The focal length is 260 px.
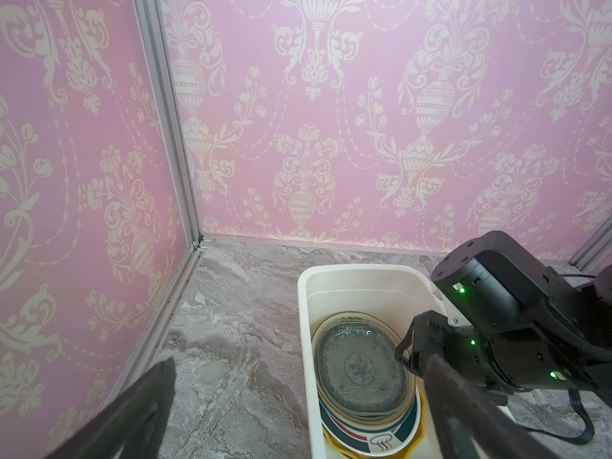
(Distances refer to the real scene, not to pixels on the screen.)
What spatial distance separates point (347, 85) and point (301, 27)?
0.14m

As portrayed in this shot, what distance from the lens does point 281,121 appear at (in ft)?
2.01

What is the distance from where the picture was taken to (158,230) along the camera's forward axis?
606 millimetres

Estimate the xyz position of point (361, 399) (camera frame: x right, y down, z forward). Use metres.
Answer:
(0.087, 0.251, 0.414)

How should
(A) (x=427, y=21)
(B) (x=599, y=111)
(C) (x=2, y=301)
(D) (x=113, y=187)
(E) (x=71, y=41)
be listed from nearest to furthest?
(C) (x=2, y=301) → (E) (x=71, y=41) → (D) (x=113, y=187) → (A) (x=427, y=21) → (B) (x=599, y=111)

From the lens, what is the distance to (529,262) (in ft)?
0.70

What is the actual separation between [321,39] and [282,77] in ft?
0.34

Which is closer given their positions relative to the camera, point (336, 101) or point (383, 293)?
point (383, 293)

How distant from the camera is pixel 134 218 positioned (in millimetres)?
511

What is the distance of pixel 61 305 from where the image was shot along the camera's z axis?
0.36m

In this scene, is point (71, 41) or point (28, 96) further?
point (71, 41)

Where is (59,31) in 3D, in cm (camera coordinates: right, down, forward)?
(-32.2, -24.2, 32.3)

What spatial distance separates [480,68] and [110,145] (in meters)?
0.73

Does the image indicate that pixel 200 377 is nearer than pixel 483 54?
Yes

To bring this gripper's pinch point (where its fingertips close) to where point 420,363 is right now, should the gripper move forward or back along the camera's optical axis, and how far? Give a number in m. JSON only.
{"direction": "forward", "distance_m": 0.185}

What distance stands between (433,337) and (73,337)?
19.93 inches

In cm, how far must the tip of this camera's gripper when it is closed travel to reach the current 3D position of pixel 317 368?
37.5

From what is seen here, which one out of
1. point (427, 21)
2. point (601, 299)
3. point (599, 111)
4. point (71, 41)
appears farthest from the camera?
point (599, 111)

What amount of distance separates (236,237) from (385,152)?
475 millimetres

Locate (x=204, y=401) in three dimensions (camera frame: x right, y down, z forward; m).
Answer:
(-0.176, 0.276, 0.442)

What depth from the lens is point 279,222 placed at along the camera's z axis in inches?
30.53

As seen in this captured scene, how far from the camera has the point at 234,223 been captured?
78.1 centimetres

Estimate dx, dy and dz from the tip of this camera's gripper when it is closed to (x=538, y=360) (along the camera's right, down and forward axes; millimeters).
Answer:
(184, 45, 112)

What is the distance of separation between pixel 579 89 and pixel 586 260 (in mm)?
520

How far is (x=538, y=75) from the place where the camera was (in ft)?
1.82

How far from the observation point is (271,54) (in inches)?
21.10

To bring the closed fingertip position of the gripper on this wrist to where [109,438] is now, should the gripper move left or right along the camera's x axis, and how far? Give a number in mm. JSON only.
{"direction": "left", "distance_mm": 46}
